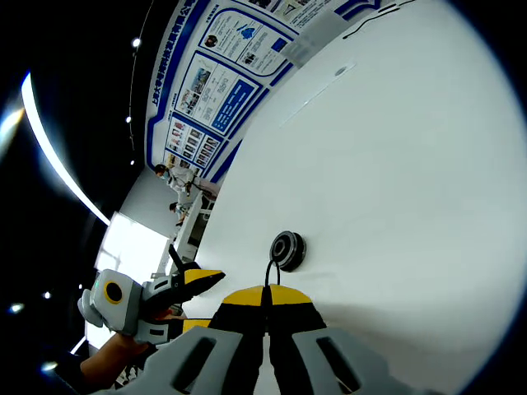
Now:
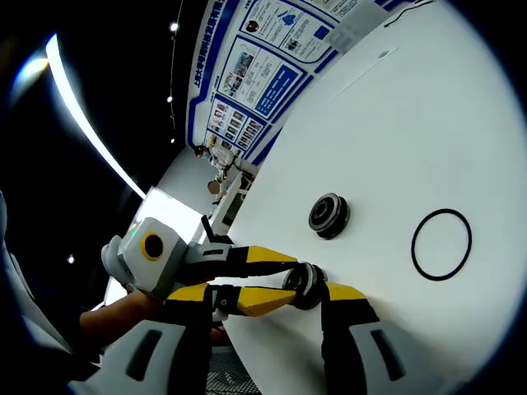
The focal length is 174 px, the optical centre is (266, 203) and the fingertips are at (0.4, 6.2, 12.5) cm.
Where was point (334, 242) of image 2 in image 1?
[296, 273]
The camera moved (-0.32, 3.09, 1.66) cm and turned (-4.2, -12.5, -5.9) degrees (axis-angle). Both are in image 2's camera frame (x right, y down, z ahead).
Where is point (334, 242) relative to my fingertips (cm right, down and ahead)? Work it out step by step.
Same point in image 1: (296, 273)
Lens distortion: too large to triangulate
Depth: about 15.0 cm
Right of the camera: about 6.3 cm
Down from the camera: about 3.6 cm
Offset = (right, down, depth) - fingertips = (6.3, 3.6, 15.0) - (0.4, 6.2, 12.5) = (5.9, -2.6, 2.5) cm
Would the fingertips close on that exact spot? no
